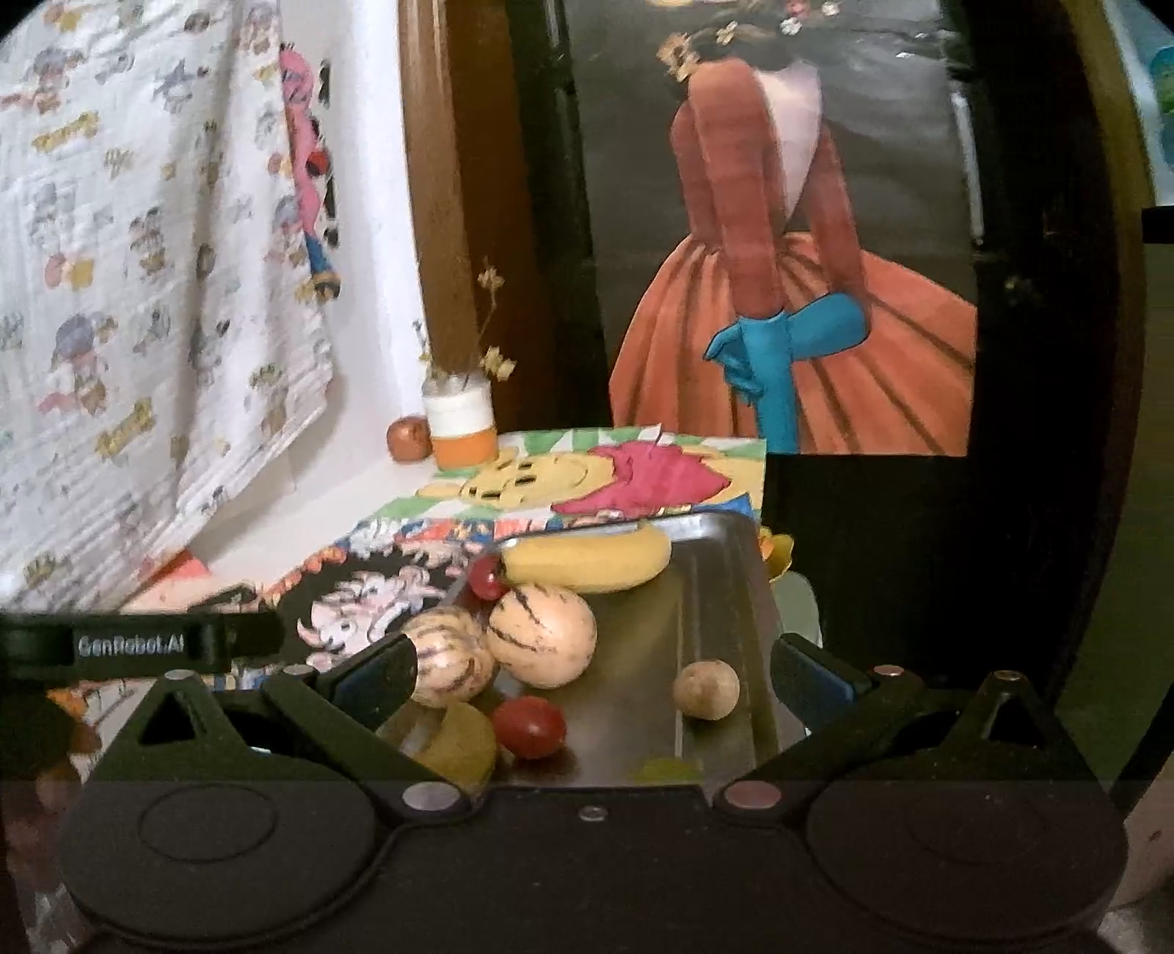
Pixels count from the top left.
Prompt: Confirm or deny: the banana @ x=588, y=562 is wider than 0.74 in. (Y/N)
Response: Y

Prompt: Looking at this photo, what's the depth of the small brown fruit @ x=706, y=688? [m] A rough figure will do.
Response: I'd estimate 0.22 m.

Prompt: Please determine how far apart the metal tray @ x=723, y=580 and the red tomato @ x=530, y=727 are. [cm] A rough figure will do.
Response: Around 16 cm, point to point.

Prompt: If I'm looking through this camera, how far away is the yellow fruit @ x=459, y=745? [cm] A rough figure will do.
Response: Around 21 cm.

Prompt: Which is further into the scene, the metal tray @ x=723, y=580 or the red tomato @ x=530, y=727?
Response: That's the metal tray.

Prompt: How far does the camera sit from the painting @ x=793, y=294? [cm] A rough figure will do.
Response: 73 cm from the camera.

